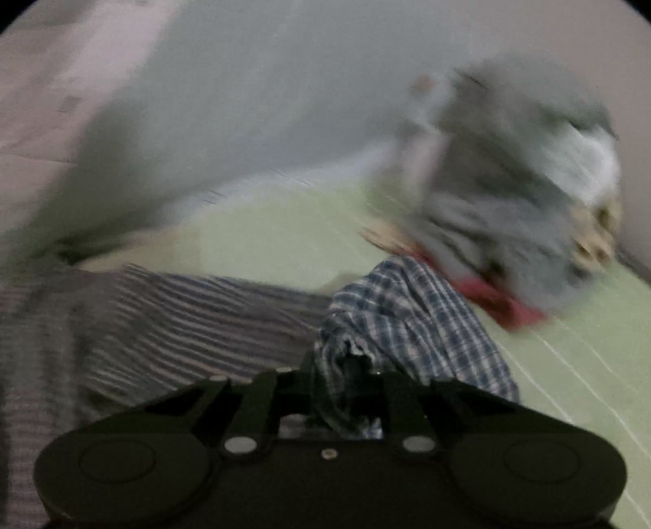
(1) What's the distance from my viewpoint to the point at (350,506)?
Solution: Looks like 37 mm.
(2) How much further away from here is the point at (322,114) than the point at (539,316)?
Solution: It's 236 mm farther away.
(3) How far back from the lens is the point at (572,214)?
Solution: About 186 mm from the camera.
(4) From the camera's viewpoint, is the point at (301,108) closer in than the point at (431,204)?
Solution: no
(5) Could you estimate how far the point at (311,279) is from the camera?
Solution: It's about 276 mm away.
